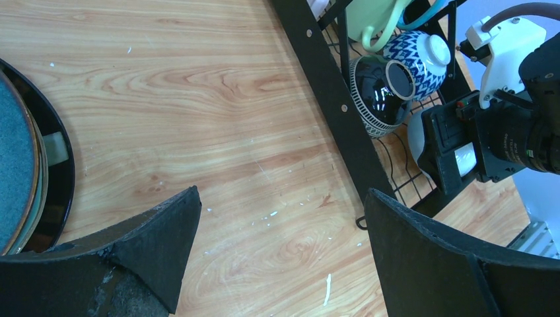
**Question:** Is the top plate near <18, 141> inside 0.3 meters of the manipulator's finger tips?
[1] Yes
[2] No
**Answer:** [1]

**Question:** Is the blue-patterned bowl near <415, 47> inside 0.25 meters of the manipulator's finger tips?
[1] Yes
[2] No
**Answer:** [2]

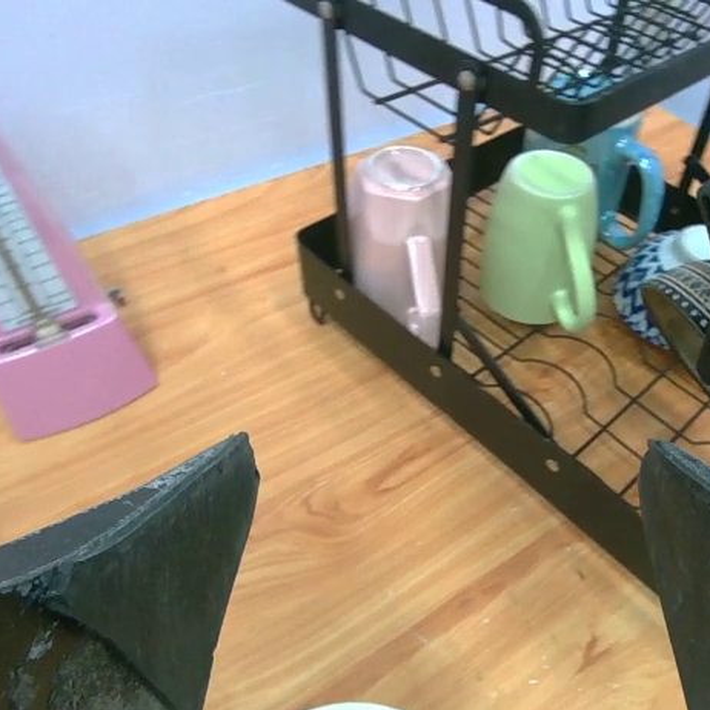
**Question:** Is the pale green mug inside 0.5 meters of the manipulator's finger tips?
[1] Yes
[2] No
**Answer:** [1]

